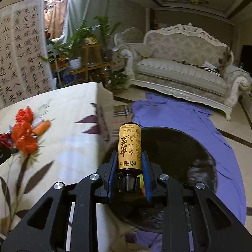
> distance camera the point at (111, 128)
(Unit: cm) Use a full sentence.
The distance from the camera to the point at (111, 128) is 58.4 centimeters.
> I need to know: is the small yellow bottle seen at (129, 148) over 30 centimeters from the camera? Return a boolean.
false
> How far back from the lens is the black-lined trash bin seen at (178, 155), in cm? Use a full sentence.
From where the picture was taken, the black-lined trash bin seen at (178, 155) is about 32.2 centimeters away.
> Quick one: the point at (80, 98) or the purple cloth seen at (178, 118), which is farther out from the camera? Use a full sentence.
From the camera's viewpoint, the farther of the purple cloth seen at (178, 118) and the point at (80, 98) is the purple cloth seen at (178, 118).
